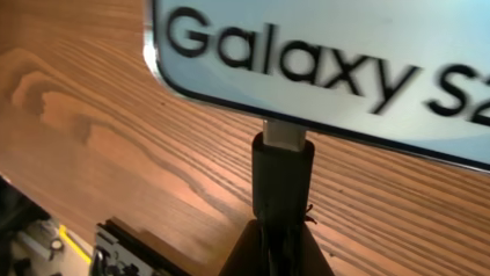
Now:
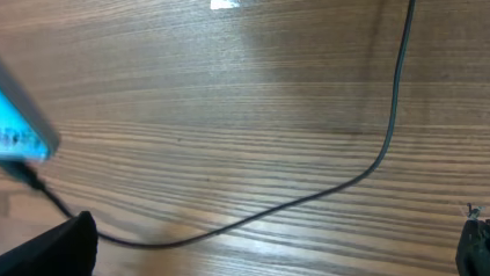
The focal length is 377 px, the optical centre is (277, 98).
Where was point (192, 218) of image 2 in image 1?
hidden
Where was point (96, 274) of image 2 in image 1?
[165, 239]
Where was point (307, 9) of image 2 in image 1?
out of view
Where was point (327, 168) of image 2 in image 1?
out of view
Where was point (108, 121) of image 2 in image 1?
hidden
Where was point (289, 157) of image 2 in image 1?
[467, 203]
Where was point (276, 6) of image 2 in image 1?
out of view
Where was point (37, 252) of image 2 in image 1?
on the gripper
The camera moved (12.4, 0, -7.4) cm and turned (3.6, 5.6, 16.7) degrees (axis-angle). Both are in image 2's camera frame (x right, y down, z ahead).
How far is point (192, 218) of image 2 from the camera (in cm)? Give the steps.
Same point in image 1: hidden, so can't triangulate
Depth ≈ 42.3 cm
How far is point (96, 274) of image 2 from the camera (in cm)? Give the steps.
Same point in image 1: (165, 239)
Lens distortion: small
Corrected for the turn = (165, 239) rotated by (-3.6, -5.6, -16.7) degrees = (172, 305)
Disparity in x = 172 − 96 = 76 px
Pixels from centre = 172 − 277 = -105 px
Depth = (focal length × move right − pixels from centre × move ahead) ÷ disparity = (377 × 12.4 − (-105) × (-7.4)) ÷ 76 = (4674.8 − 777) ÷ 76 = 3897.8 ÷ 76 = 51.3 cm
